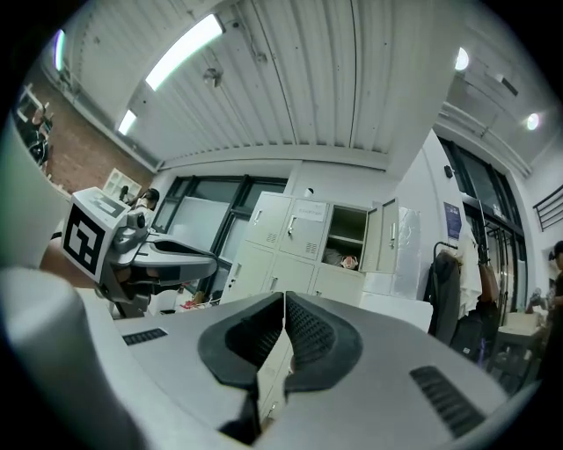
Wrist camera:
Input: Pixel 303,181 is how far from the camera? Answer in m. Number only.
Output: 1.66
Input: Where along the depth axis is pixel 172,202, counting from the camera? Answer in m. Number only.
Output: 2.88
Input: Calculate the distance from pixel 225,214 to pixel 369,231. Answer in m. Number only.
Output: 2.01
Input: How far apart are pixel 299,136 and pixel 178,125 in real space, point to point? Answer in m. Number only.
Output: 2.31
